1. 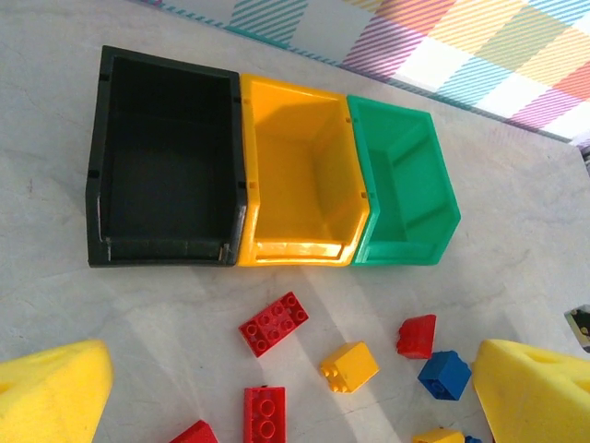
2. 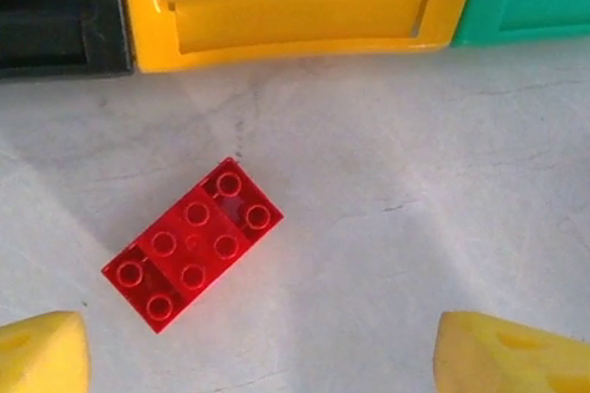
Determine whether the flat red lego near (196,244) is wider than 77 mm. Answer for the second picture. No
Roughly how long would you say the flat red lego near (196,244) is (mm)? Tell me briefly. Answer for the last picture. I'd say 63 mm.
